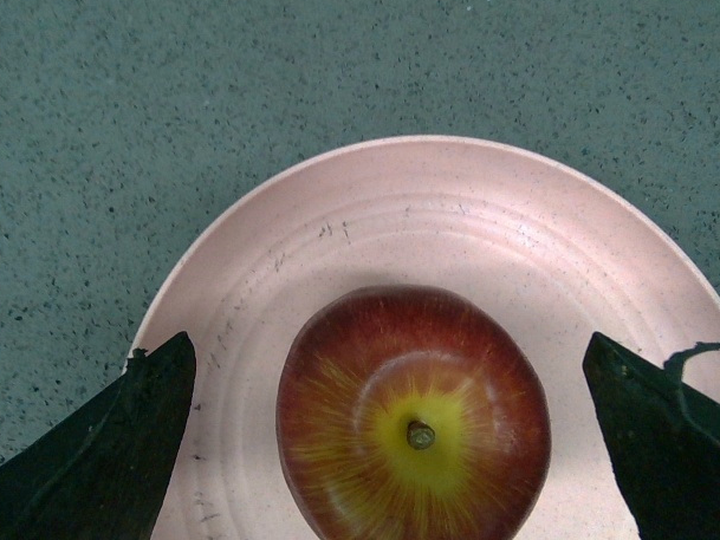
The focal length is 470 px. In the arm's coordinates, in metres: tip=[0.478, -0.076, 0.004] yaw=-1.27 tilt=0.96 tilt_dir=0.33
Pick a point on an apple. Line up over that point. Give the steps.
Apple: pixel (413, 416)
Spot straight below the gripper: (384, 363)
Error right in the picture ≈ 0.007 m
Error up in the picture ≈ -0.013 m
Picture right, in the arm's axes = (cos(yaw), sin(yaw)) = (cos(-1.27), sin(-1.27)) = (0.296, -0.955)
Picture up, in the arm's axes = (-sin(yaw), cos(yaw)) = (0.955, 0.296)
Move = error right × picture right + error up × picture up = 0.007 × (0.296, -0.955) + (-0.013) × (0.955, 0.296) = (-0.010, -0.011) m
Goal = tip + move = (0.478, -0.076) + (-0.010, -0.011) = (0.468, -0.087) m
Distance to move = √((-0.010)² + (-0.011)²) = 0.015 m
Lined up to begin with (within 0.02 m)? 0.015 < 0.02, so yes
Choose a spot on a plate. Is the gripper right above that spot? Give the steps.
Plate: pixel (436, 221)
Spot straight below the gripper: (384, 363)
Error right in the picture ≈ 0.026 m
Error up in the picture ≈ 0.071 m
Picture right, in the arm's axes = (cos(yaw), sin(yaw)) = (cos(-1.27), sin(-1.27)) = (0.296, -0.955)
Picture up, in the arm's axes = (-sin(yaw), cos(yaw)) = (0.955, 0.296)
Move = error right × picture right + error up × picture up = 0.026 × (0.296, -0.955) + 0.071 × (0.955, 0.296) = (0.076, -0.004) m
Goal = tip + move = (0.478, -0.076) + (0.076, -0.004) = (0.554, -0.080) m
Distance to move = √(0.076² + (-0.004)²) = 0.076 m
Lined up (within 0.02 m)? 0.076 ≥ 0.02, so no
